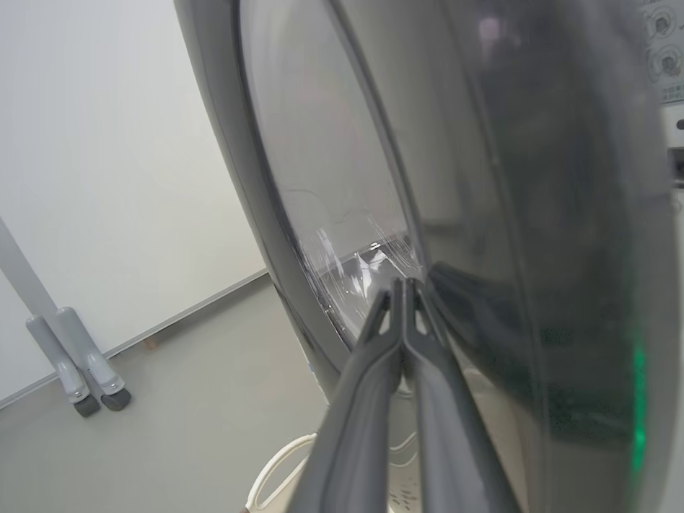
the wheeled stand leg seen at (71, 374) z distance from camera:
1000 mm.
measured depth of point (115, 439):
861 mm.
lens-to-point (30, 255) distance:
943 mm.
